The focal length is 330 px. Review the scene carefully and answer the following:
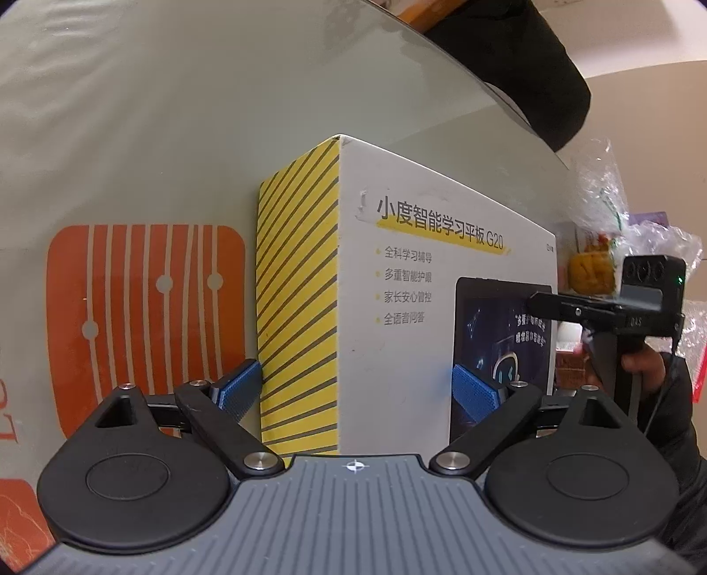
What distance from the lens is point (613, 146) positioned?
23.75 inches

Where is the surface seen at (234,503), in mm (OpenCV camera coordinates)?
(-22, 39, 46)

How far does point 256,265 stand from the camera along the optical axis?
0.145 metres

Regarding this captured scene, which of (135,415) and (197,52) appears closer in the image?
(135,415)

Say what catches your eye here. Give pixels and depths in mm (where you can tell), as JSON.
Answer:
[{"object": "white tablet box", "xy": [411, 283], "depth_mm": 117}, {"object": "glass table", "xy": [177, 133]}]

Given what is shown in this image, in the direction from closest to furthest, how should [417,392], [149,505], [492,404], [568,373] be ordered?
[149,505], [492,404], [417,392], [568,373]

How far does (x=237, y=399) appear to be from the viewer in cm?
10.6

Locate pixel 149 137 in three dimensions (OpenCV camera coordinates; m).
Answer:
(-0.093, -0.066, 0.114)

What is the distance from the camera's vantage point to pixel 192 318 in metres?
0.129

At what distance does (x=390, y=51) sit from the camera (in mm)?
221

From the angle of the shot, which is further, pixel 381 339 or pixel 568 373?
pixel 568 373

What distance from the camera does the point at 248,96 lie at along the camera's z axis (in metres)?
0.146

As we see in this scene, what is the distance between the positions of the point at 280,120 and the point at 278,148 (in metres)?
0.017

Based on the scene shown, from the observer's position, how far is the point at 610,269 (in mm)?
446

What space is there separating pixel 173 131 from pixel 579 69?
3.422 feet

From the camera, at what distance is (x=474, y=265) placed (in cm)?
14.6

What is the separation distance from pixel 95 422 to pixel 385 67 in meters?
0.273

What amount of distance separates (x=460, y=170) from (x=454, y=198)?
6.16 inches
